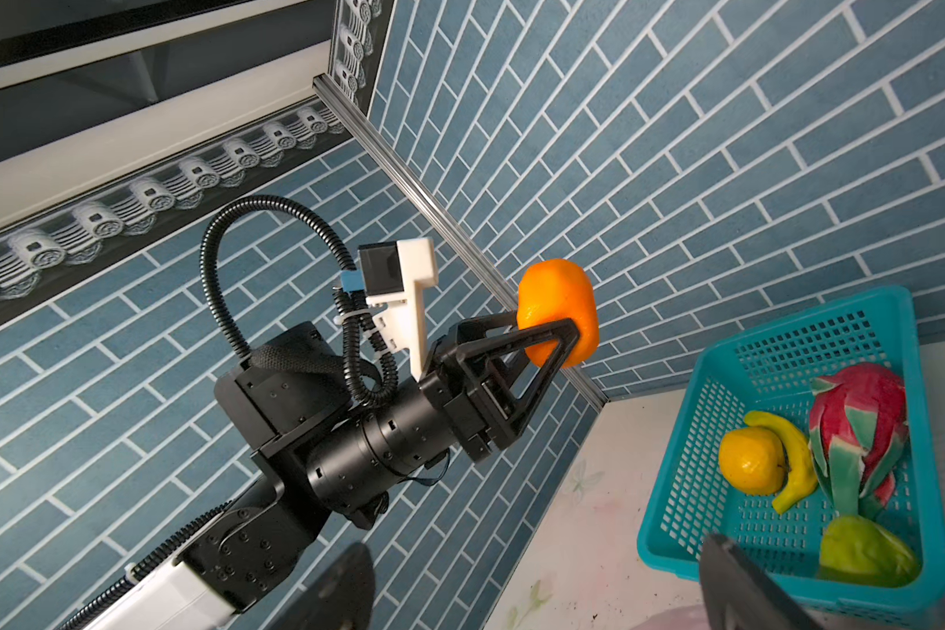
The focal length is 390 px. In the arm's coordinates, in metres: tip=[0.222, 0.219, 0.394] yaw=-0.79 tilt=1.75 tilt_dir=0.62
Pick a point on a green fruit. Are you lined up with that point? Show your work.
Green fruit: at (864, 555)
Spot straight below the gripper: below the picture
Offset right in the picture ≈ 0.099 m
Offset up in the picture ≈ 0.186 m
Picture right, in the arm's axes = (cos(yaw), sin(yaw)) = (cos(-0.79), sin(-0.79)) = (0.704, -0.710)
Picture up, in the arm's axes = (-sin(yaw), cos(yaw)) = (0.710, 0.704)
Move = offset right · picture right + offset up · picture up = 0.099 · (0.704, -0.710) + 0.186 · (0.710, 0.704) = (0.202, 0.061) m
New position = tip + move = (0.222, 0.219) + (0.202, 0.061) = (0.424, 0.280) m
Length of the move = √(0.202² + 0.061²) = 0.211 m
Lined up (within 0.02 m)? 0.211 ≥ 0.02, so no
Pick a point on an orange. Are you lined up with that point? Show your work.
Orange: at (555, 287)
Spot straight below the gripper: below the picture
Offset right in the picture ≈ 0.040 m
Offset up in the picture ≈ 0.184 m
Picture right, in the arm's axes = (cos(yaw), sin(yaw)) = (cos(-0.79), sin(-0.79)) = (0.704, -0.710)
Picture up, in the arm's axes = (-sin(yaw), cos(yaw)) = (0.710, 0.704)
Move = offset right · picture right + offset up · picture up = 0.040 · (0.704, -0.710) + 0.184 · (0.710, 0.704) = (0.159, 0.101) m
New position = tip + move = (0.222, 0.219) + (0.159, 0.101) = (0.381, 0.320) m
Length of the move = √(0.159² + 0.101²) = 0.188 m
Lined up (within 0.02 m)? 0.188 ≥ 0.02, so no
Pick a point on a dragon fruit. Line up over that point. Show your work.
Dragon fruit: at (856, 417)
Spot straight below the gripper: below the picture
Offset right in the picture ≈ 0.188 m
Offset up in the picture ≈ 0.279 m
Picture right, in the arm's axes = (cos(yaw), sin(yaw)) = (cos(-0.79), sin(-0.79)) = (0.704, -0.710)
Picture up, in the arm's axes = (-sin(yaw), cos(yaw)) = (0.710, 0.704)
Move = offset right · picture right + offset up · picture up = 0.188 · (0.704, -0.710) + 0.279 · (0.710, 0.704) = (0.330, 0.063) m
New position = tip + move = (0.222, 0.219) + (0.330, 0.063) = (0.552, 0.282) m
Length of the move = √(0.330² + 0.063²) = 0.336 m
Lined up to begin with (within 0.02 m)? 0.336 ≥ 0.02, so no
